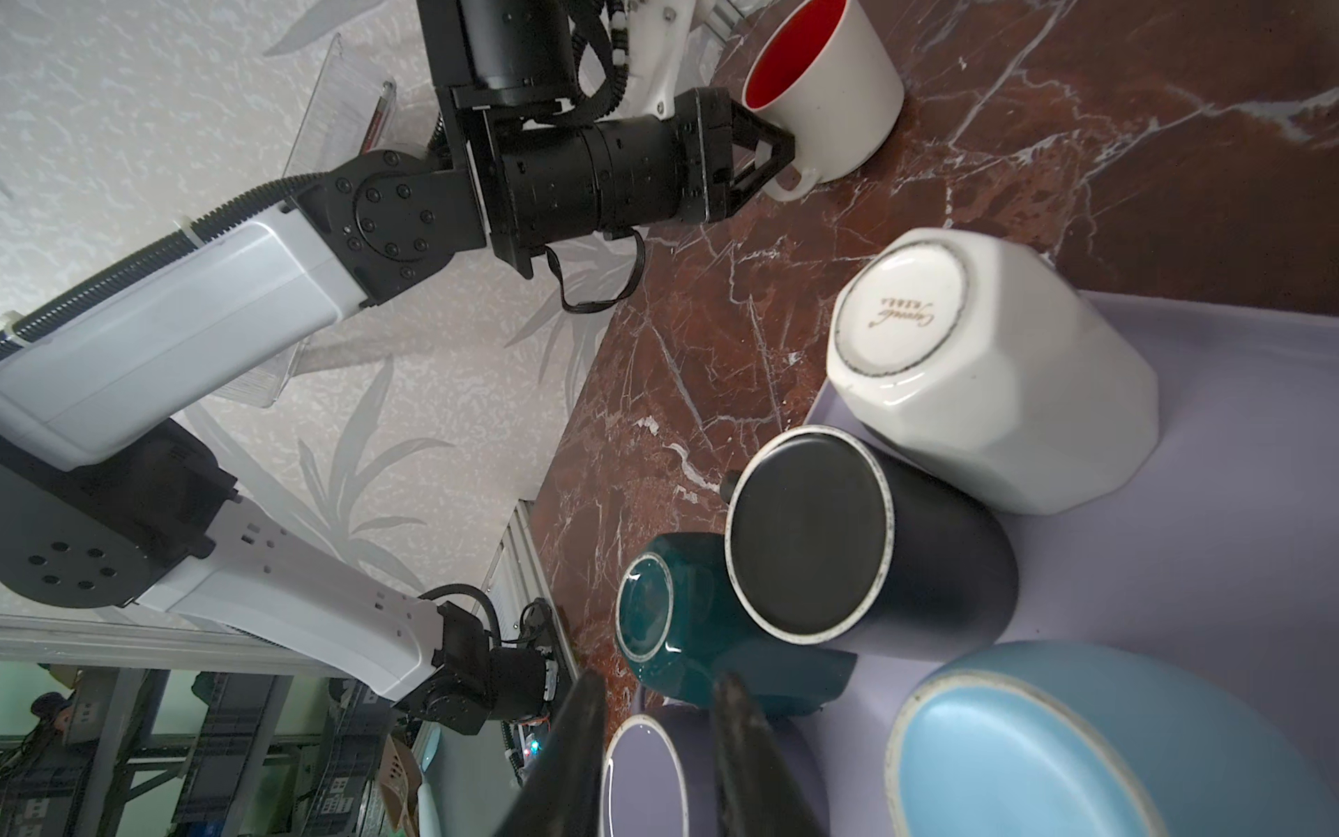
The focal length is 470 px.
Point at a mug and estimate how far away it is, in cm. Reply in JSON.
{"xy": [867, 556], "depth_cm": 15.9}
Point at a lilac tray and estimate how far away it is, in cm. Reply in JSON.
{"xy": [1188, 570], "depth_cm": 16.3}
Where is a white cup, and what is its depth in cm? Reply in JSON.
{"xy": [825, 88], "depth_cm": 30.2}
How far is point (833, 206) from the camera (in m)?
0.37
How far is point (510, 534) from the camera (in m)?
0.76
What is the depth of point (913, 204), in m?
0.30
